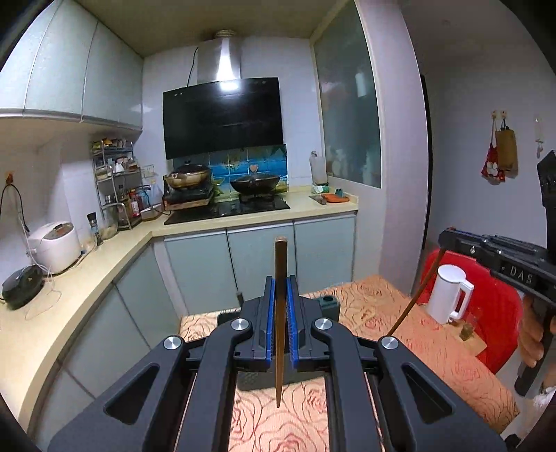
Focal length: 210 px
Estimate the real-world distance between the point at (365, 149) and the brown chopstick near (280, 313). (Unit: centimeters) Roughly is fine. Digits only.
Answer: 112
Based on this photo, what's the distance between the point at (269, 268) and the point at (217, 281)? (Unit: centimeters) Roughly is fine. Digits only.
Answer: 32
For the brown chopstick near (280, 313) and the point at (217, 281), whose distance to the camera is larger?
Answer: point at (217, 281)
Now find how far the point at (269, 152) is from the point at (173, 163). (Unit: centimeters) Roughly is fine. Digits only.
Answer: 74
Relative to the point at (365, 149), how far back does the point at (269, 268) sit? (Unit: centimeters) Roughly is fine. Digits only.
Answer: 23
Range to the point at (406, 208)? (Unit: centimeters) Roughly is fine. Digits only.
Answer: 95
